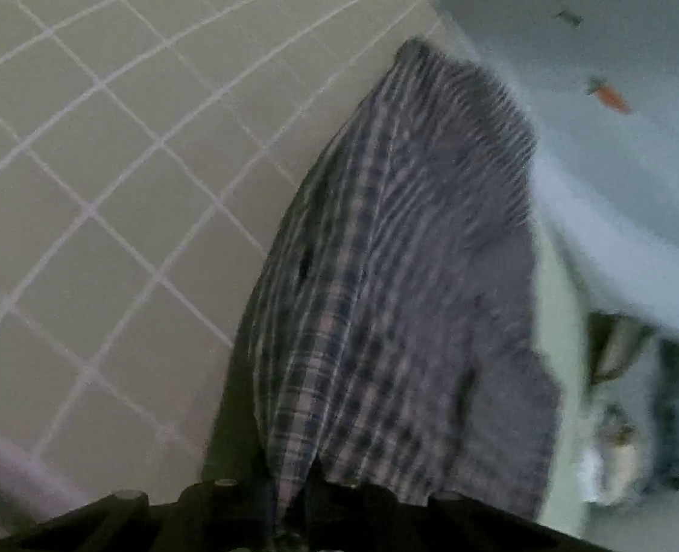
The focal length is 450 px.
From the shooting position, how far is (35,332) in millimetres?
125

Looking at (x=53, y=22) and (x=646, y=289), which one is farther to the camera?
(x=646, y=289)

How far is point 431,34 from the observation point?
0.50 meters

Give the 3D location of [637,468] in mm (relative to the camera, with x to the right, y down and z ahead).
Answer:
(593, 338, 674)

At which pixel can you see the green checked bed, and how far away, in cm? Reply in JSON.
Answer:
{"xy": [62, 172], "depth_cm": 14.4}

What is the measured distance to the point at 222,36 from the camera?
0.23 m

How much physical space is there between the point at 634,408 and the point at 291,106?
80.1 centimetres

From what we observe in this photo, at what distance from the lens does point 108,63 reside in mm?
168

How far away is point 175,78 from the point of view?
19.5 centimetres

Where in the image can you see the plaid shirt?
(400, 292)

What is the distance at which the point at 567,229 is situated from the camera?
2.489ft

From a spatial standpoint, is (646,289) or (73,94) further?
(646,289)

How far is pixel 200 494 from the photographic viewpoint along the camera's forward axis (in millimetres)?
84

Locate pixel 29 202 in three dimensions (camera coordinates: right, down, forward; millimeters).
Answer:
(-109, -31, 132)

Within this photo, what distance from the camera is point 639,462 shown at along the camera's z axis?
671 millimetres

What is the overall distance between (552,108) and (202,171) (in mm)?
663

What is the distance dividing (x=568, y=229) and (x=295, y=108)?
671 mm

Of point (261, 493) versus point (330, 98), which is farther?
point (330, 98)

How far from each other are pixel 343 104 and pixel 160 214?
0.17 m
